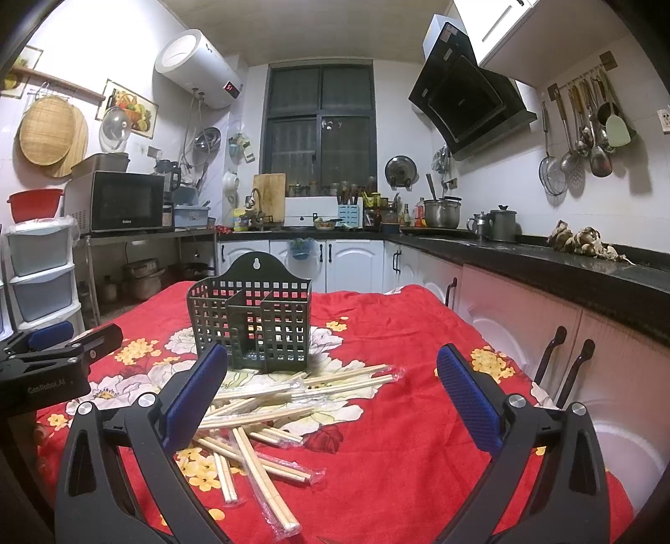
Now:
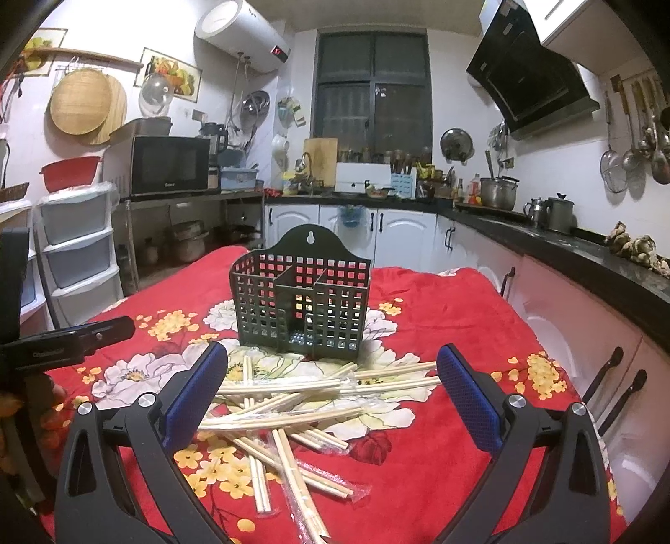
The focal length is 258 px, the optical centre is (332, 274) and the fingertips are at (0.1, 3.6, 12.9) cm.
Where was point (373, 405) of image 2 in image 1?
[323, 405]
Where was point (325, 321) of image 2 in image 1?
[274, 336]
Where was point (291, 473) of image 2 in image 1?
[253, 466]
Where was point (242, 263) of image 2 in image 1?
[197, 289]
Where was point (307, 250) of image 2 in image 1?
[254, 275]
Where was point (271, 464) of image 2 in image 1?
[234, 458]
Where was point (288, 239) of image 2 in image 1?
[237, 266]
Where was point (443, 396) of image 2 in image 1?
[390, 392]
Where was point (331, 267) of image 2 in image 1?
[276, 289]
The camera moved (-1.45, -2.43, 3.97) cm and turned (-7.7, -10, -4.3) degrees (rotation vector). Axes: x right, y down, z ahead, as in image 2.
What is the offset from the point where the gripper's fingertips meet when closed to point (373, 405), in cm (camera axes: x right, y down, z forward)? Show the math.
Same point in image 1: (323, 405)
Lens distortion: large, but it mostly cancels out here
Corrected for the turn = (323, 405) rotated by (7.7, 10, 4.3) degrees = (359, 365)
Disparity in y = 365 - 405 = -40 px
Pixels from centre = 365 - 274 = 91 px
Depth = (focal length · move down - pixels from centre · move ahead) / disparity = (258 · (-2.43) - 91 · 3.97) / (-40) = (-626.94 - 361.27) / (-40) = -988.21 / (-40) = 24.7 cm
Right of the camera ≈ 4.4 cm
Down from the camera ≈ 14.0 cm
From the fingertips = (right, down, depth) - fingertips = (4.4, 14.0, 24.7) - (0.1, 3.6, 12.9) = (4.3, 10.4, 11.8) cm
Would the fingertips close on that exact spot? no
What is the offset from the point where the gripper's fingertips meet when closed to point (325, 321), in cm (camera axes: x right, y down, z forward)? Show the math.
Same point in image 1: (274, 336)
Lens distortion: small
Corrected for the turn = (274, 336) rotated by (7.7, 10, 4.3) degrees = (318, 297)
Disparity in y = 297 - 321 = -24 px
Pixels from centre = 297 - 274 = 23 px
Depth = (focal length · move down - pixels from centre · move ahead) / disparity = (258 · (-2.43) - 23 · 3.97) / (-24) = (-626.94 - 91.31) / (-24) = -718.25 / (-24) = 29.9 cm
Right of the camera = (x - centre x) · depth / focal length = (325 - 332) · 29.9 / 258 = -0.8 cm
Down from the camera = (y - centre y) · depth / focal length = (321 - 274) · 29.9 / 258 = 5.4 cm
From the fingertips = (right, down, depth) - fingertips = (-0.8, 5.4, 29.9) - (0.1, 3.6, 12.9) = (-0.9, 1.8, 17.0) cm
Would the fingertips close on that exact spot? no
